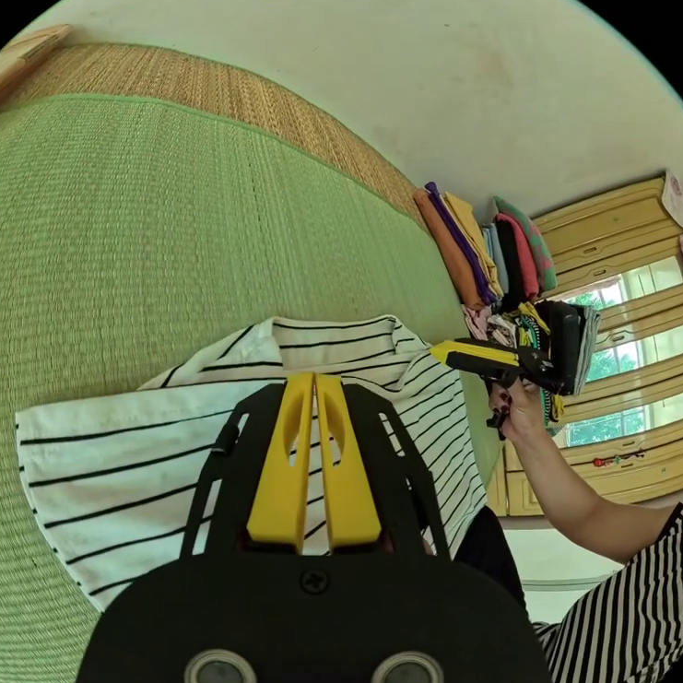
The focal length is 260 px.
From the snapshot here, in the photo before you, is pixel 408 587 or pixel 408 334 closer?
pixel 408 587

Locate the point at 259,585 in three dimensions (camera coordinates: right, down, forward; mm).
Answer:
(-16, 51, 37)

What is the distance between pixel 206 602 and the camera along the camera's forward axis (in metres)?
0.031

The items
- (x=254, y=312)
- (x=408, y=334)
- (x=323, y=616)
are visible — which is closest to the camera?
(x=323, y=616)

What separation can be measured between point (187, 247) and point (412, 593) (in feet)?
1.073

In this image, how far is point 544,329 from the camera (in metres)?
0.989

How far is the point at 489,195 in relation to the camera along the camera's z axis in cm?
159.5

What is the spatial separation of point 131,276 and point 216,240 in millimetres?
116

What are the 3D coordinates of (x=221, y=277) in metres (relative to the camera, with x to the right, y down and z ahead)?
(-0.132, -0.075, 0.273)

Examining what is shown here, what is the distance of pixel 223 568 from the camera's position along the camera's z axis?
0.039 m

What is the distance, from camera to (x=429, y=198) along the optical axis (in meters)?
1.076

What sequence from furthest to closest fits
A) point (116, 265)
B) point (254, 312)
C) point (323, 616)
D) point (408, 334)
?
point (408, 334), point (254, 312), point (116, 265), point (323, 616)

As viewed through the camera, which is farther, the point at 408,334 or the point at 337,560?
the point at 408,334

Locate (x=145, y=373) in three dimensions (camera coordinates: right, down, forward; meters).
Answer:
(-0.166, 0.022, 0.181)

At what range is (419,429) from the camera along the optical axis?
446mm

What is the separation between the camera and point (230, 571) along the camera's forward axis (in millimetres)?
39

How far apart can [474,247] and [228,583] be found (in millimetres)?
1214

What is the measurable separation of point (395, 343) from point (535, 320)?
93.0cm

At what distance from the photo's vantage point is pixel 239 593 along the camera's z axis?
0.035m

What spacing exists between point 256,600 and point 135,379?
21.0 cm

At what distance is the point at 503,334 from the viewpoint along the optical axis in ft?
3.419

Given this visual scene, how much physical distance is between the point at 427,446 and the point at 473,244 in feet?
2.990

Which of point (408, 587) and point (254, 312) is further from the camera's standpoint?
point (254, 312)
